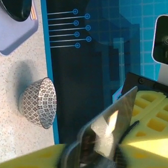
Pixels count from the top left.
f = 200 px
the shiny grey credit card at x=116, y=121 side relative to gripper (left/right)	right
